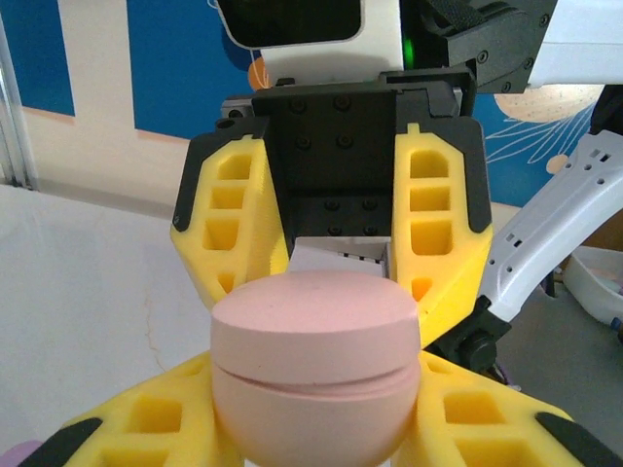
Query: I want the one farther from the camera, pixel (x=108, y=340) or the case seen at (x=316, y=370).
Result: Pixel (x=108, y=340).
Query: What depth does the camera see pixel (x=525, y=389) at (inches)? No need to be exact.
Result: 20 inches.
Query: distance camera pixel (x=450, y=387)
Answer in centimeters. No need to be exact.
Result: 7 centimeters.
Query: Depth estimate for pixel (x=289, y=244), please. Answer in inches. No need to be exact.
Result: 6 inches.
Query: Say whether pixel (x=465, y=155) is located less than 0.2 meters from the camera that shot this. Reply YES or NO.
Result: YES.
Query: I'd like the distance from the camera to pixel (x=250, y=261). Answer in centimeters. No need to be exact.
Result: 11 centimeters.
